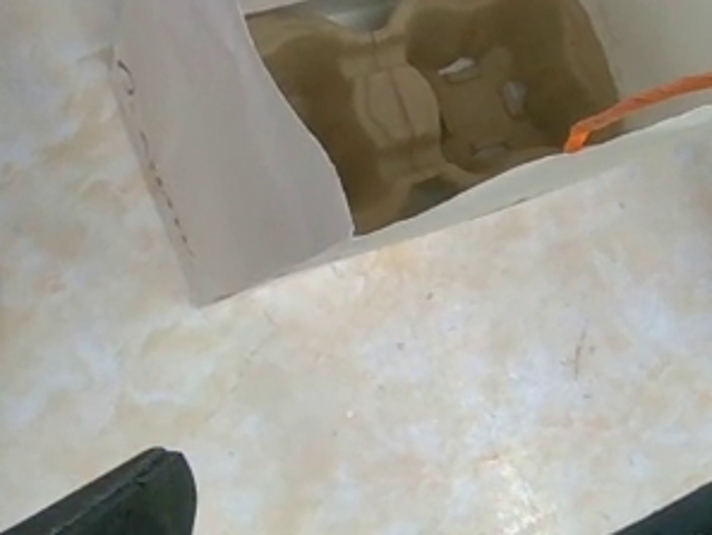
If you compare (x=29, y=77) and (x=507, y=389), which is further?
(x=507, y=389)

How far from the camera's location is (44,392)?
46.0 cm

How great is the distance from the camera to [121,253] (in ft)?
1.555

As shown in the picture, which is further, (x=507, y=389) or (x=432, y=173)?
(x=507, y=389)

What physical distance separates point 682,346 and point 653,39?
0.573ft

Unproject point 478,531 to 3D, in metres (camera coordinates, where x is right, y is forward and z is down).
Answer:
(0.061, 0.503, 0.131)

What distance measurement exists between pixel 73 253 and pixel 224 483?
0.397 ft

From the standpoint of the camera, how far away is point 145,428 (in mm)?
469

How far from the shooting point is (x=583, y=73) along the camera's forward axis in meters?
0.500

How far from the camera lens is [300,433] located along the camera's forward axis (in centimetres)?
48.6

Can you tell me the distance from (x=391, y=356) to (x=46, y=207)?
0.550 ft

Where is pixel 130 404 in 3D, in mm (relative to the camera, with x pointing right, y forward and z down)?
(-98, 468, 61)

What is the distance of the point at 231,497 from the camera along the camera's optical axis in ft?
1.559

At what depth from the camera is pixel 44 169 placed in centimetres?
46.9

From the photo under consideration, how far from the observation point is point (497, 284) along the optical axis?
51.8cm

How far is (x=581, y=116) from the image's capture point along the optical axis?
1.656ft

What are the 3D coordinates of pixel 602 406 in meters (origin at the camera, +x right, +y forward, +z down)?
(0.129, 0.526, 0.072)

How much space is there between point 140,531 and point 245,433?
0.353 metres

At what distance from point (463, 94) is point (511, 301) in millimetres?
105

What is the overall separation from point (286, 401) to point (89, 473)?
0.297ft
